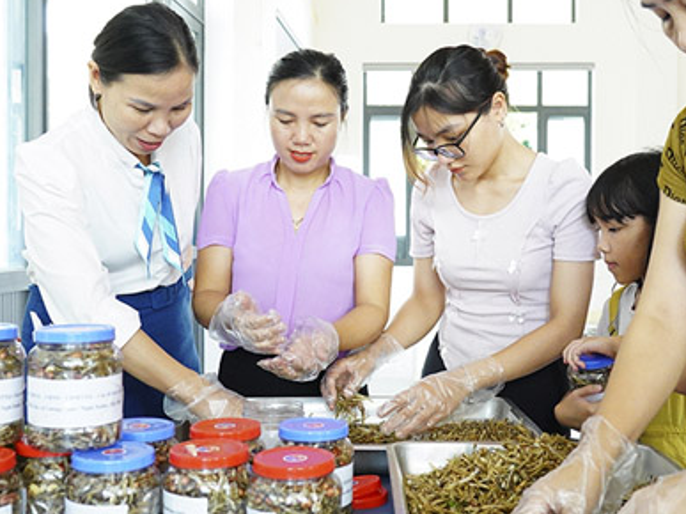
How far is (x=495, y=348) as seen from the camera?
1.96 m

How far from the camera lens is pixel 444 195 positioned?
205cm

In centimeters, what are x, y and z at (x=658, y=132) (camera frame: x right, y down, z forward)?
(289, -114, 770)

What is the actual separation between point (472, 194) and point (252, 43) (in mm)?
3508

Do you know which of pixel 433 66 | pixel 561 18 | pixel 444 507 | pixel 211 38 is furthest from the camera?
pixel 561 18

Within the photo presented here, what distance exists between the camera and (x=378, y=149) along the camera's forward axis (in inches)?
327

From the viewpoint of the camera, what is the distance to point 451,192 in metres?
2.05

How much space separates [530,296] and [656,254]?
63 centimetres

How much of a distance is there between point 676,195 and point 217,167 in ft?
12.5

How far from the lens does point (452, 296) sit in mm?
2047

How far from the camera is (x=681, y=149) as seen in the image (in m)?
1.27

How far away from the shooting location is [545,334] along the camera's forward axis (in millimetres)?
1821

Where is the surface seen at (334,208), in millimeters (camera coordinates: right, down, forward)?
(-19, -118, 2091)

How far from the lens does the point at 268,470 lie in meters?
0.92

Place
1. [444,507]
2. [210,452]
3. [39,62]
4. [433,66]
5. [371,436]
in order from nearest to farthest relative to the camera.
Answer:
[210,452]
[444,507]
[371,436]
[433,66]
[39,62]

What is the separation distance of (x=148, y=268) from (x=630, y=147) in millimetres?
6686

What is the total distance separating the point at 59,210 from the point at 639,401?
1074 mm

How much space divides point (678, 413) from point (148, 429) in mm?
1119

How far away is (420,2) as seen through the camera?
813 centimetres

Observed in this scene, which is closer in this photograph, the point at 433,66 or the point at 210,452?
the point at 210,452

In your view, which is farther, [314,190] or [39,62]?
[39,62]

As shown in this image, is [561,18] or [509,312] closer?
[509,312]

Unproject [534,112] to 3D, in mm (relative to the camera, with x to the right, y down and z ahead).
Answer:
(1815, -1369, 8056)
